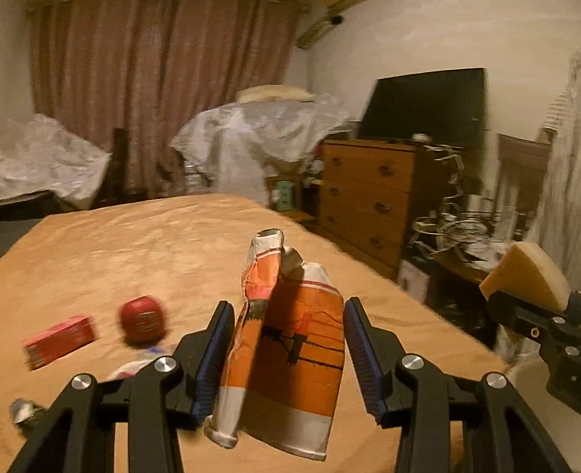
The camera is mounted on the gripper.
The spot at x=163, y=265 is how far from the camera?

approx. 0.666 meters

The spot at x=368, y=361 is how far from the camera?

approx. 0.080 meters

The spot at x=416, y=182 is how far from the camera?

approx. 1.212 meters

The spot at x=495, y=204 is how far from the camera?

approx. 1.125 meters

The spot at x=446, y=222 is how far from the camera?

approx. 1.156 meters

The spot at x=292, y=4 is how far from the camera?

approx. 2.435 meters

